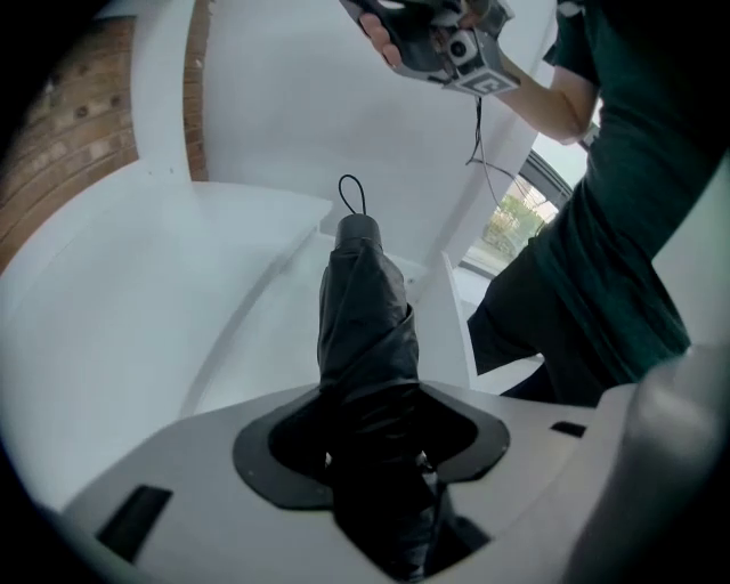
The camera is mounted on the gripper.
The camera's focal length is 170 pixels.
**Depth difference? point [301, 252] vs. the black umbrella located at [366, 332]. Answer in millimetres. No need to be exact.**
about 215 mm

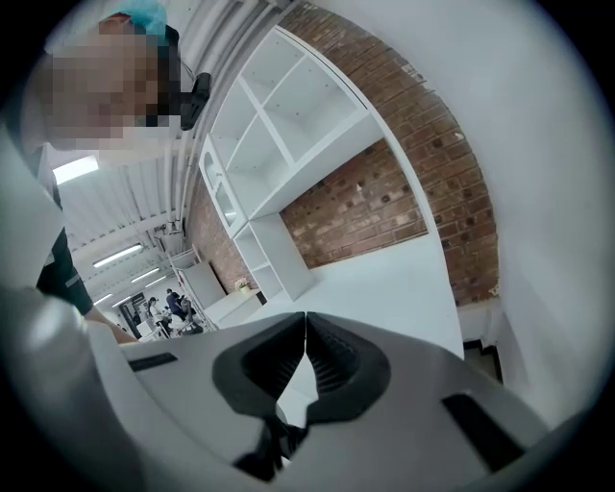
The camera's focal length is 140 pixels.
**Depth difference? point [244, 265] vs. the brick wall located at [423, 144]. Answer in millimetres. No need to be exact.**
about 1212 mm

